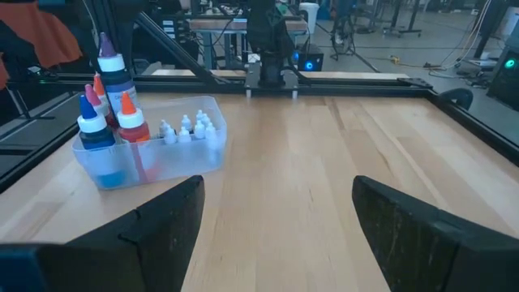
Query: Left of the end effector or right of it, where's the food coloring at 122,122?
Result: left
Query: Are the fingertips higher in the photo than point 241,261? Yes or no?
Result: yes
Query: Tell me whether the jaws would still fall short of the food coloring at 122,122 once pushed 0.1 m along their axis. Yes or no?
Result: yes
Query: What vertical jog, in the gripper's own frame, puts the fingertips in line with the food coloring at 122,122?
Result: down by 0.028 m
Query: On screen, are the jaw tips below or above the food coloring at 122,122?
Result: below
